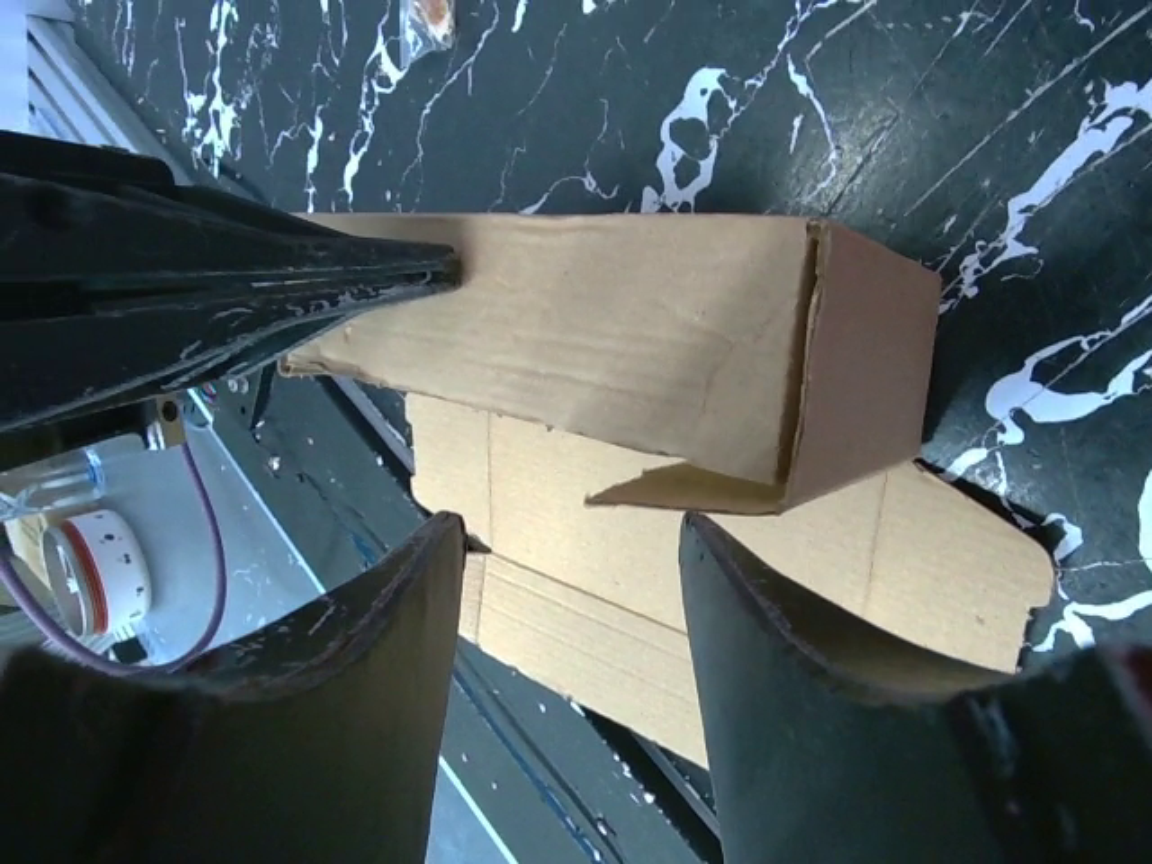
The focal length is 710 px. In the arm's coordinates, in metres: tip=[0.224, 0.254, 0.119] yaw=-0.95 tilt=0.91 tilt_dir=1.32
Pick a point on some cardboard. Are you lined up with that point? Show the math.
Cardboard: pixel (742, 350)
Going straight down, the gripper lands at: (787, 442)
Error right in the picture: about 0.029 m, after correcting for the viewing angle (in raw pixels, the point is left of the landing spot)
Error up in the picture: about 0.038 m
Picture right, in the arm's axes = (cos(yaw), sin(yaw)) = (cos(-0.95), sin(-0.95)) = (0.582, -0.813)
Picture up, in the arm's axes = (-sin(yaw), cos(yaw)) = (0.813, 0.582)
Move = error right * picture right + error up * picture up = 0.029 * (0.582, -0.813) + 0.038 * (0.813, 0.582) = (0.048, -0.001) m
Target = tip + move = (0.224, 0.254) + (0.048, -0.001) = (0.272, 0.253) m
Distance to move = sqrt(0.048^2 + (-0.001)^2) = 0.048 m
Lined up (within 0.02 m)? 0.048 >= 0.02, so no
